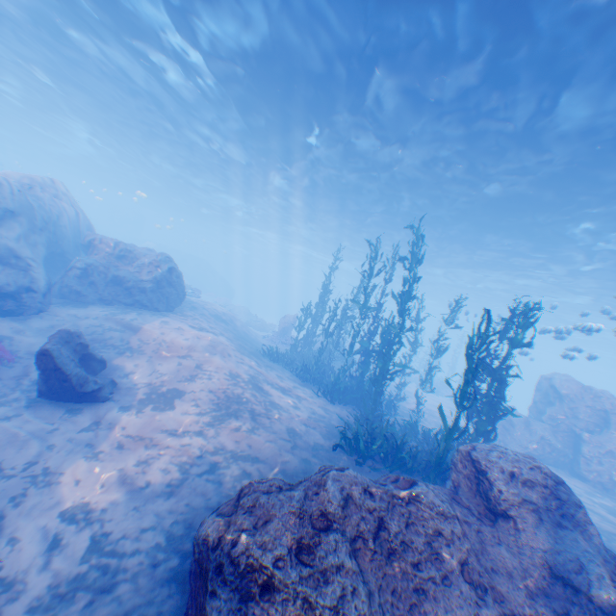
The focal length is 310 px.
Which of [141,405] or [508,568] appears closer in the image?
[508,568]

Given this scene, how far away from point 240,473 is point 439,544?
3.94 m

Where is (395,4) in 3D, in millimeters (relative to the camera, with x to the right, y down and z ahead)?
(2625, -9151, 9281)

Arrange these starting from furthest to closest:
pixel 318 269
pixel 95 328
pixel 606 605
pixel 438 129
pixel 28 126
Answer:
pixel 318 269, pixel 28 126, pixel 438 129, pixel 95 328, pixel 606 605

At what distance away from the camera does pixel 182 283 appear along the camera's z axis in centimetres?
1652

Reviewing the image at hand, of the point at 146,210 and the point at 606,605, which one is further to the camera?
the point at 146,210

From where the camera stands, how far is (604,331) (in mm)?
35594

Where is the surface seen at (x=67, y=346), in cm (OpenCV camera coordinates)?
(-610, 97, 783)

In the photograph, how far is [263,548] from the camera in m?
3.50

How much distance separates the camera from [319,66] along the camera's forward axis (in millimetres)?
12523

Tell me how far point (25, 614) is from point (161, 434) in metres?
3.32

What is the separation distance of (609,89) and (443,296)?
3937 centimetres

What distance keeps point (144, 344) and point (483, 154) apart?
16.5 meters

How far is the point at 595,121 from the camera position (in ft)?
35.3

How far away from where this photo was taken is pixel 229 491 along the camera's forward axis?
6.07 m

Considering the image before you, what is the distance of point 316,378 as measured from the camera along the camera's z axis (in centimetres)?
1450

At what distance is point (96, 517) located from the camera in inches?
208

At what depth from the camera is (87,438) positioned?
6773mm

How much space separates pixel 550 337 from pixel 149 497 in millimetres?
60254

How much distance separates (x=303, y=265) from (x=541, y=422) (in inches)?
1977

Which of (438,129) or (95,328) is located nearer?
(95,328)

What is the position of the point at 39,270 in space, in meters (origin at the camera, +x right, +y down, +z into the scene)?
(-10.38, -1.43, 11.92)

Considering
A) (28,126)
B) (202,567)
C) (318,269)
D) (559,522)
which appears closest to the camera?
(202,567)
